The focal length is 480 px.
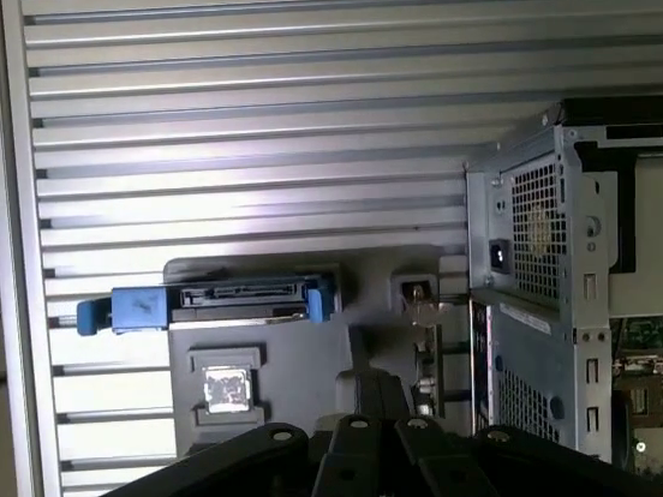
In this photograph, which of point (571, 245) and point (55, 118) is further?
point (55, 118)

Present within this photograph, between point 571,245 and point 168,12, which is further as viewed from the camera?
point 168,12

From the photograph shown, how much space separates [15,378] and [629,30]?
56.2cm

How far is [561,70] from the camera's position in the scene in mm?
370

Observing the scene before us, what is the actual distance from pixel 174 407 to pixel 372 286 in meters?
0.184

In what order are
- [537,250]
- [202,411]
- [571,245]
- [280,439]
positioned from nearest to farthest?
[280,439] → [571,245] → [537,250] → [202,411]

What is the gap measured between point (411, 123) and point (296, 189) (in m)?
0.104

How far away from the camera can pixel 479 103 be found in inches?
14.65

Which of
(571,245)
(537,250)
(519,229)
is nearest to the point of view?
(571,245)

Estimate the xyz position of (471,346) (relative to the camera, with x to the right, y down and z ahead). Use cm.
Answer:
(11.0, 7.7, 36.8)

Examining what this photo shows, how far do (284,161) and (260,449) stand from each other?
0.976ft

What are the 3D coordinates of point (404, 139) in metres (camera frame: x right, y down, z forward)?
(0.057, -0.085, 0.374)

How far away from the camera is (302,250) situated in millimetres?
377

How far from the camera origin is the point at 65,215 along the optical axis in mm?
382

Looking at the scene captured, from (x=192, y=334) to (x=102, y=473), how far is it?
142mm

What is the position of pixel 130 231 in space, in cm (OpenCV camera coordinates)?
(-16.0, -1.4, 38.1)

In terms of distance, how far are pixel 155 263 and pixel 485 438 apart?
0.325 m

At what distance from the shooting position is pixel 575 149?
8.21 inches

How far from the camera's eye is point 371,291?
373mm

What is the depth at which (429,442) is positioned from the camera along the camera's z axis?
4.13 inches

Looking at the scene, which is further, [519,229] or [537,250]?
[519,229]

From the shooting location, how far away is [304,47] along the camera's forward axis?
1.227 feet

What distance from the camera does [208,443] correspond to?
0.366 meters
